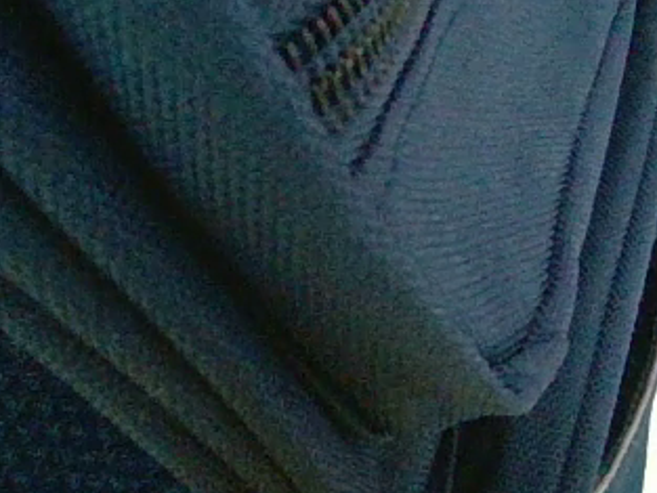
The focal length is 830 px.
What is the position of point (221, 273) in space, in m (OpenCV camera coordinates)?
(-0.008, 0.002, 0.064)

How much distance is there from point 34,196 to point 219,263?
0.015 m

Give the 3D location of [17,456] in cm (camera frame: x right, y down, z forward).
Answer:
(-2.9, 2.0, 7.6)

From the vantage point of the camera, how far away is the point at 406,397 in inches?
2.93

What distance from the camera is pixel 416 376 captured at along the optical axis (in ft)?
0.241

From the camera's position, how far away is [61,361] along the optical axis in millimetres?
59

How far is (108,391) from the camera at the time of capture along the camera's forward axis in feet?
0.200

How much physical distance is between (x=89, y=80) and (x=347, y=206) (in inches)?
0.81

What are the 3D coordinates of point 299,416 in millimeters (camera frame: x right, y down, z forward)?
(-2, 14, 67)

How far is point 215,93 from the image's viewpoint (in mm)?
56

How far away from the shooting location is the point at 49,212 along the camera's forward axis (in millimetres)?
54

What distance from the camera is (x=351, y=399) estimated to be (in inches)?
2.87

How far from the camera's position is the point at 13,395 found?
75 mm

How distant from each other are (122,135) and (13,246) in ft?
0.035

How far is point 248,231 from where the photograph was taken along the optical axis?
62 millimetres

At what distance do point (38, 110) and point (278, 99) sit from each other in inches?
0.62
